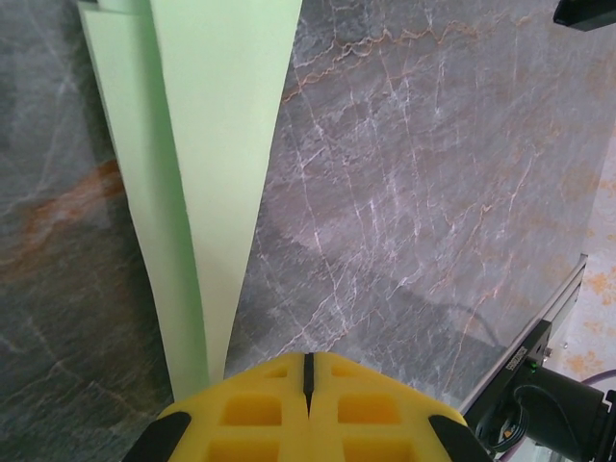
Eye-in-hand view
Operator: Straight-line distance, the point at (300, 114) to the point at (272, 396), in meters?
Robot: 0.065
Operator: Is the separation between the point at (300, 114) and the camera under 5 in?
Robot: Yes.
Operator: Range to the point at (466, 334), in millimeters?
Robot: 232
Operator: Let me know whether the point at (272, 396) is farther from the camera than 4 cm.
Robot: Yes.
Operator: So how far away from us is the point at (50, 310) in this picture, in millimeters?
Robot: 65
